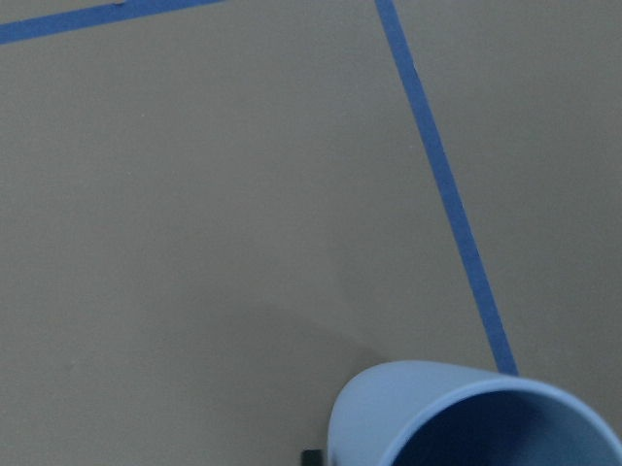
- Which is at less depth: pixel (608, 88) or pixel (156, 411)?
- pixel (156, 411)
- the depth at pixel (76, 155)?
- about 20.9 cm
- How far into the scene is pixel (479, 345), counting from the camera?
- about 22.8 cm
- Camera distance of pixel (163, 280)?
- about 20.9 cm
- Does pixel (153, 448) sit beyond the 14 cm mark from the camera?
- yes
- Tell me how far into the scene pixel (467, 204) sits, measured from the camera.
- about 23.5 cm
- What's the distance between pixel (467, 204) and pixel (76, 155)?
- about 19.3 cm
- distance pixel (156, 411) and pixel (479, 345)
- about 15.8 cm
